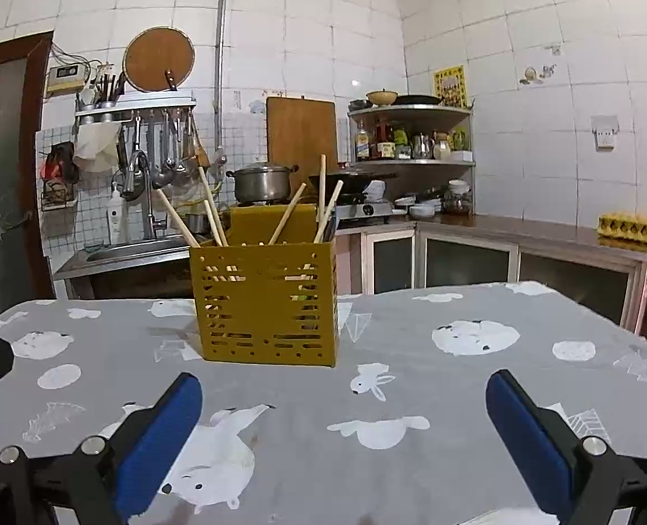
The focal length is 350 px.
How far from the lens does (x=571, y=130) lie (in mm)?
1341

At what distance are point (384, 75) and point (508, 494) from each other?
2466mm

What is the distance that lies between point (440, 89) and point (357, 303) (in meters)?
2.049

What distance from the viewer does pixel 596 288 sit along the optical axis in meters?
0.955

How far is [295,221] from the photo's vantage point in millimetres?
414

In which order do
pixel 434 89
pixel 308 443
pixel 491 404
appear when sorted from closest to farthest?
pixel 491 404 → pixel 308 443 → pixel 434 89

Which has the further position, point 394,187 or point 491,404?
point 394,187

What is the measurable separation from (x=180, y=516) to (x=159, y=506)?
1.8 centimetres

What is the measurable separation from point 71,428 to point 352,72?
7.499ft

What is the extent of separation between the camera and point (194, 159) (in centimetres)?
154.9

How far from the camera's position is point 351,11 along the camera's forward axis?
1907 millimetres

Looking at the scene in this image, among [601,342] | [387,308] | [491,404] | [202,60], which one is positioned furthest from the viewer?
[202,60]

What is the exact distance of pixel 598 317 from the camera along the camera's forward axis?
396mm

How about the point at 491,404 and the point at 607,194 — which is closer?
the point at 491,404

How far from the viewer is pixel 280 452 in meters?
0.229

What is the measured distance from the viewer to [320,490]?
0.190 metres

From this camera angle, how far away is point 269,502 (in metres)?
0.180

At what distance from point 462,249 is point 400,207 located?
0.706m

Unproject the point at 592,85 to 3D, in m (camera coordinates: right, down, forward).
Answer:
(1.312, -0.900, 1.167)

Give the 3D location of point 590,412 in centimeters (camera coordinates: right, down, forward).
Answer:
(22.9, 12.9, 21.3)

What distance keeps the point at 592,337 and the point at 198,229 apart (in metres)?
1.541

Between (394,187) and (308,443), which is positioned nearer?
(308,443)

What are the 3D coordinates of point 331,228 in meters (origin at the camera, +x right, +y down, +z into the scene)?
(0.009, -0.038, 0.391)
